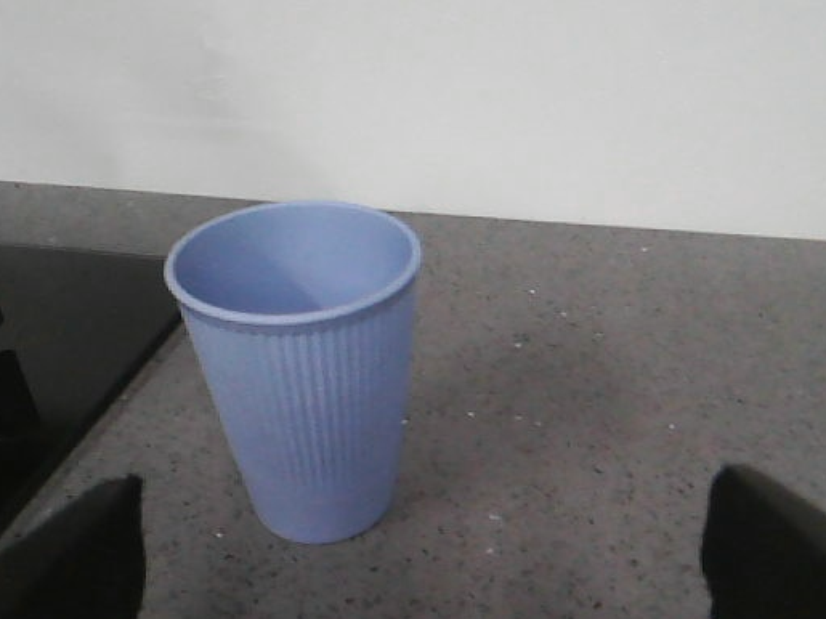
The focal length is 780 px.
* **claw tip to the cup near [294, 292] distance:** 190 mm
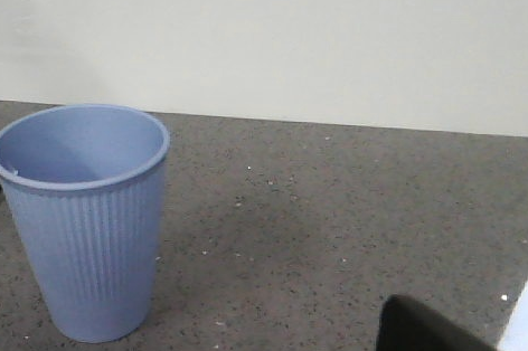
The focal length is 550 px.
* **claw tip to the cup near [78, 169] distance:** 191 mm
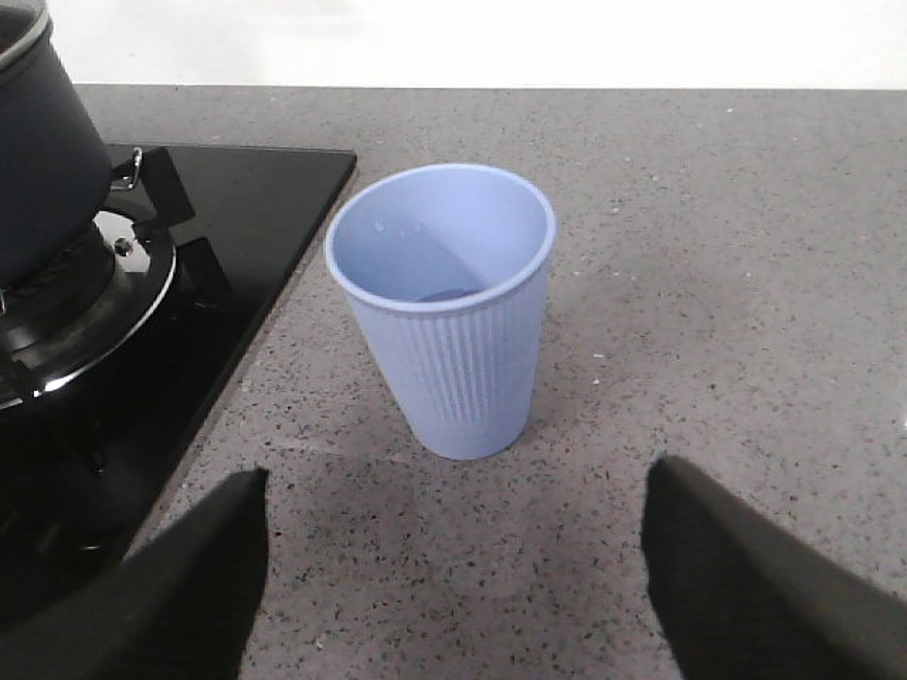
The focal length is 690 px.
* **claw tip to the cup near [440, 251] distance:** 179 mm
